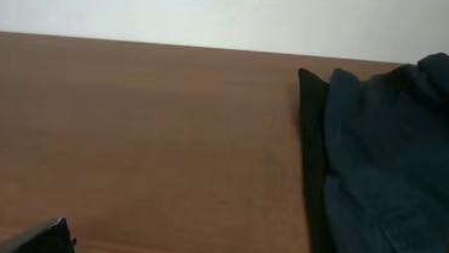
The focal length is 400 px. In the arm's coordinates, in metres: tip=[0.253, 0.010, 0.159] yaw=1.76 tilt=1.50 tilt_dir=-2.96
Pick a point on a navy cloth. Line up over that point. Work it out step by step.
Navy cloth: pixel (443, 160)
Where the gripper would land: below the image
Error right in the image ≈ 0.187 m
Error up in the image ≈ 0.245 m
Image right, in the arm's axes = (cos(yaw), sin(yaw)) = (cos(1.76), sin(1.76)) = (-0.188, 0.982)
Image up, in the arm's axes = (-sin(yaw), cos(yaw)) = (-0.982, -0.188)
Move = error right × image right + error up × image up = 0.187 × (-0.188, 0.982) + 0.245 × (-0.982, -0.188) = (-0.276, 0.138) m
New position = tip + move = (0.253, 0.010) + (-0.276, 0.138) = (-0.023, 0.148) m
Distance to move = √((-0.276)² + 0.138²) = 0.309 m
Lined up already (within 0.02 m)? 0.309 ≥ 0.02, so no
